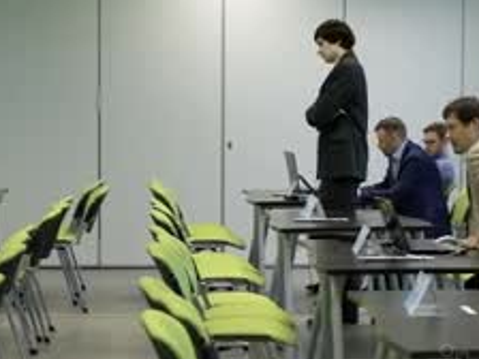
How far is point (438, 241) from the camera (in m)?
7.020
